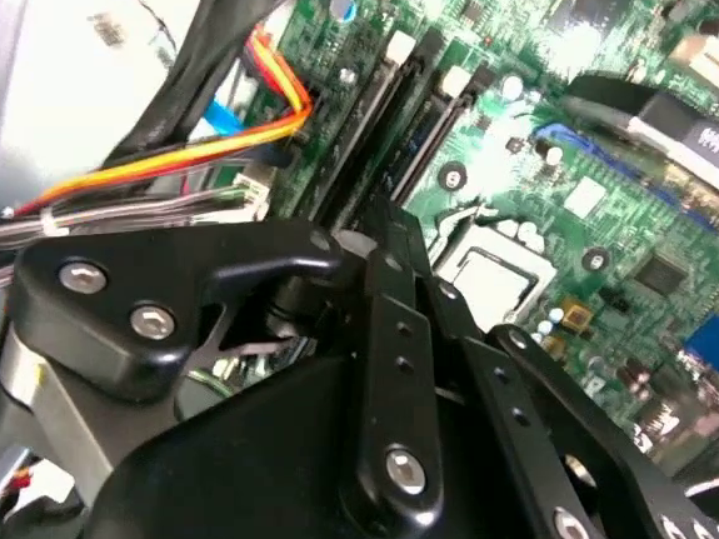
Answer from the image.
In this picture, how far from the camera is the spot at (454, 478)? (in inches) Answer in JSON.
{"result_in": 3.0}
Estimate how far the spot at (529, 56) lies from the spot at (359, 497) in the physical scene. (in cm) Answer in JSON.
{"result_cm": 16.4}
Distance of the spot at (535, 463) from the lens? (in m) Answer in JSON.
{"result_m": 0.077}
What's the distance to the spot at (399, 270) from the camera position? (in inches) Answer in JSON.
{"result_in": 4.8}
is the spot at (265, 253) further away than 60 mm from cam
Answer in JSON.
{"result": true}
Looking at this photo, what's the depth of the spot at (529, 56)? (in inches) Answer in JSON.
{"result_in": 6.8}
